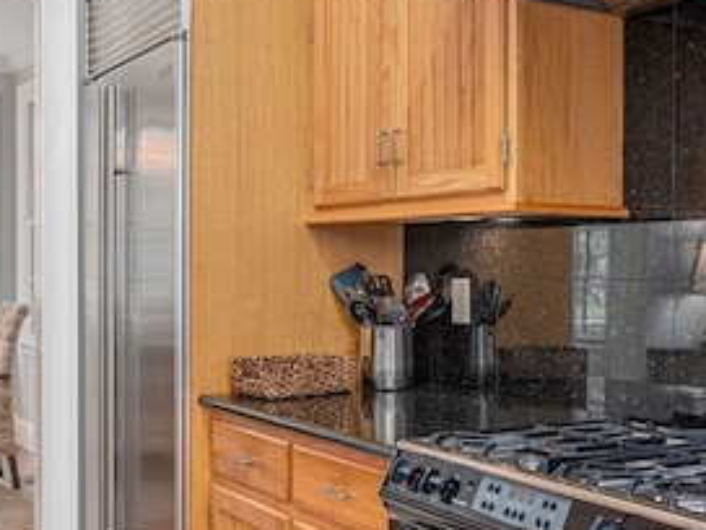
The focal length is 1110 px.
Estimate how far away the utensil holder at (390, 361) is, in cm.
292.0
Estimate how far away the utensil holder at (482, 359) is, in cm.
284.2
